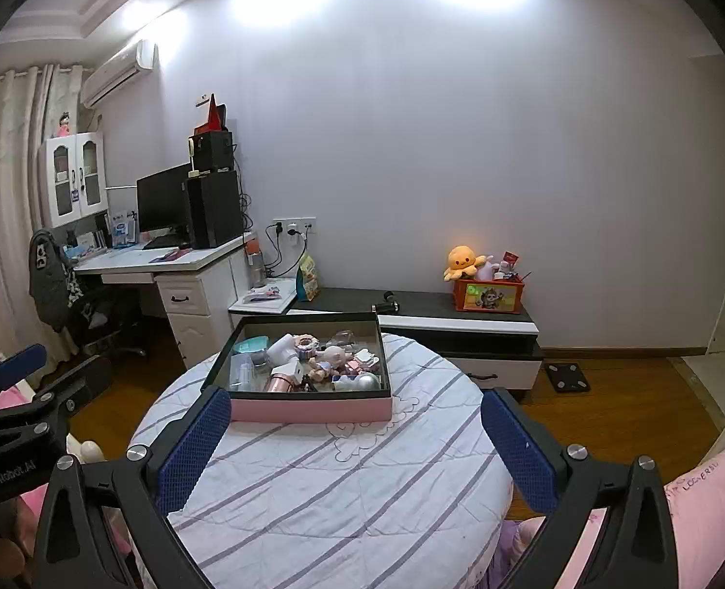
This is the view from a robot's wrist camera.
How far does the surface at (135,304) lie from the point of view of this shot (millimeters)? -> about 1605 mm
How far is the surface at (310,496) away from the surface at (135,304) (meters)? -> about 1.986 m
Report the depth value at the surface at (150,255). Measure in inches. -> about 53.2 in
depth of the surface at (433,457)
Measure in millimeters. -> about 335 mm
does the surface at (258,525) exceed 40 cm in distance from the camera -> no
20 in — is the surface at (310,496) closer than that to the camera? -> yes
